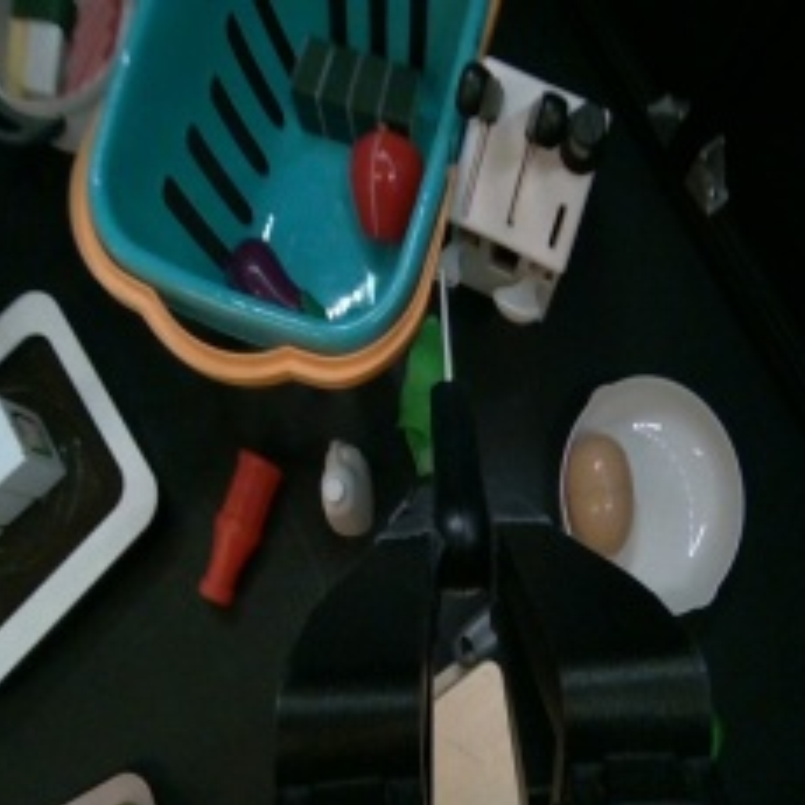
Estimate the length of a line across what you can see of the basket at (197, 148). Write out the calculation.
True size ≈ 18.8 cm
Edge pixels: (71, 192), (449, 192)
Size in pixels = 449 − 71 = 378 px
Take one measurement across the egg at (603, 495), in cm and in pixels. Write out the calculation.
True size ≈ 4.1 cm
Edge pixels: (565, 495), (631, 495)
Size in pixels = 631 − 565 = 66 px
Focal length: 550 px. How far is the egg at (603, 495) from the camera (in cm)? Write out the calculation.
Distance = focal length × true size / size in pixels = 550 × 4.1 / 66 = 34.2 cm
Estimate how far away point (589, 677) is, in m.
0.074
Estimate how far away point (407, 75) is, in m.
0.368
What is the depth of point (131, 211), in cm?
28.5
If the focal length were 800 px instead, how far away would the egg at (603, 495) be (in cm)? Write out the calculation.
Distance = focal length × true size / size in pixels = 800 × 4.1 / 66 = 49.7 cm
